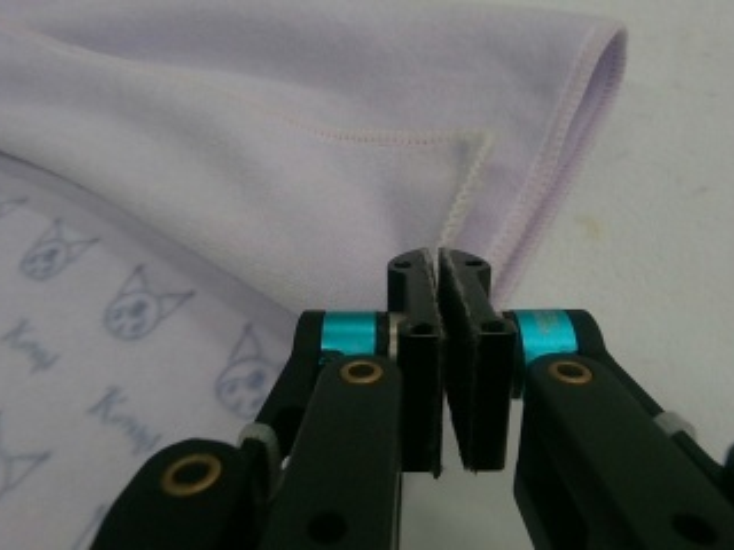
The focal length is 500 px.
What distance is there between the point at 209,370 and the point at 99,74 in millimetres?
136

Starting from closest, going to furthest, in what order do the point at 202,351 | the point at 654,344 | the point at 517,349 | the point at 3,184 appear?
the point at 517,349
the point at 654,344
the point at 202,351
the point at 3,184

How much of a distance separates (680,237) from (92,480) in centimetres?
18.1

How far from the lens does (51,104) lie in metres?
0.208

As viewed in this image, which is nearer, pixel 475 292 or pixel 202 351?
pixel 475 292

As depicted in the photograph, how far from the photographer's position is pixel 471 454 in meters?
0.080

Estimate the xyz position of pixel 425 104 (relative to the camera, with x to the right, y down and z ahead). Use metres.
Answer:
(0.020, -0.057, 0.167)

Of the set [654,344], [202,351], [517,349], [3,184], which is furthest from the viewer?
[3,184]

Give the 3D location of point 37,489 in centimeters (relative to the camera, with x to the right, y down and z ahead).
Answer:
(-9.1, 6.0, 14.0)

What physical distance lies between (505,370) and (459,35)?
0.132m

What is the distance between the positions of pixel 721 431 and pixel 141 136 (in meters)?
0.203

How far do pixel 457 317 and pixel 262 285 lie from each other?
69 mm

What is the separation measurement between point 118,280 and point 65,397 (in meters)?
0.043

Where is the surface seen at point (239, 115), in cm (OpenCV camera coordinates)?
(-4.5, -5.6, 17.6)

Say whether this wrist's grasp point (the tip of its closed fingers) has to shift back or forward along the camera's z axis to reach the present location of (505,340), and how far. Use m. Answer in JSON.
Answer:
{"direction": "back", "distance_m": 0.037}

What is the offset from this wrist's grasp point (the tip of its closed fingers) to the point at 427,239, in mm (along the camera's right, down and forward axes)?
(5, -16, 26)

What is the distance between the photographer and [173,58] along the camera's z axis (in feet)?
0.684

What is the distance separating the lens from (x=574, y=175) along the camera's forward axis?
0.162 metres

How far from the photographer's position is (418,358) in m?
0.078

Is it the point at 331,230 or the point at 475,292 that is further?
the point at 331,230

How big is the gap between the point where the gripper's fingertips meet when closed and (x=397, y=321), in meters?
0.029

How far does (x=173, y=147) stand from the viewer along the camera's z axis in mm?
179

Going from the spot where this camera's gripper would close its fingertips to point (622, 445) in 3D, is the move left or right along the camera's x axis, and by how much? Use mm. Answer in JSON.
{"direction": "right", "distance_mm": 17}

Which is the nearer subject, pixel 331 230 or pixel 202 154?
pixel 331 230

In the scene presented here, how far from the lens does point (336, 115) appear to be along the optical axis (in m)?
0.177

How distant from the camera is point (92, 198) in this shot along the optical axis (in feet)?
0.678

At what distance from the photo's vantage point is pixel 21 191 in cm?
22.0
